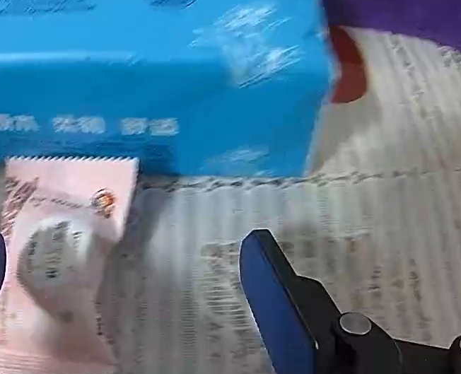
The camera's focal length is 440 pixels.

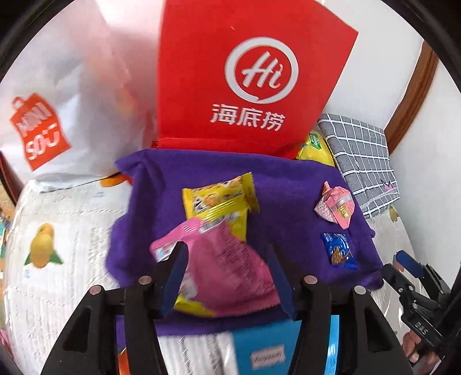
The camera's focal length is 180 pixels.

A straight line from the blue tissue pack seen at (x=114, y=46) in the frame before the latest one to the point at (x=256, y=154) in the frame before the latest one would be 5.9cm long.
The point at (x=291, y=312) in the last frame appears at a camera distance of 6.4cm.
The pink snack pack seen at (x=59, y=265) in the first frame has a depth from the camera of 11.9cm.
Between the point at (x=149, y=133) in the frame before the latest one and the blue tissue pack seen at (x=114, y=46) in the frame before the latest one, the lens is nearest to the blue tissue pack seen at (x=114, y=46) in the frame before the latest one.
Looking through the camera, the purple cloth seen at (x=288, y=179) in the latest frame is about 27.2cm away.
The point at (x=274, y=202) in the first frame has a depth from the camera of 15.5cm.
